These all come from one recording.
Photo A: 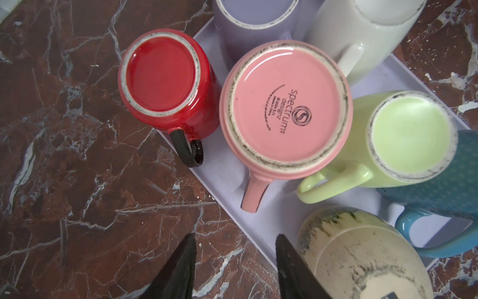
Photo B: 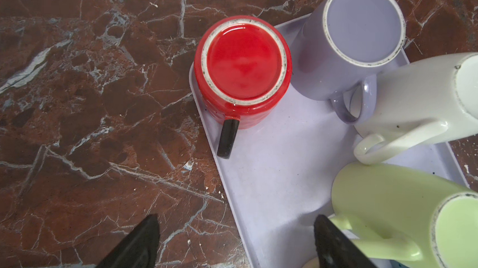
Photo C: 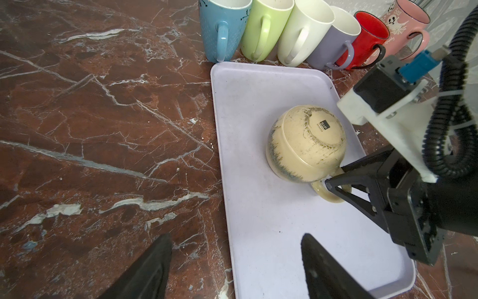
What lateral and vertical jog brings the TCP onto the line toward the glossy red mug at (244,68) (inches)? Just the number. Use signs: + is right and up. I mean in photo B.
0.3, 2.1
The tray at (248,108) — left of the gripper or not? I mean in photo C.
no
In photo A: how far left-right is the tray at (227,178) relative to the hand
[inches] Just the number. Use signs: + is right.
-0.5
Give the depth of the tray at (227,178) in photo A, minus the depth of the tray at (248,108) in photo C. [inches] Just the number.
-3.3
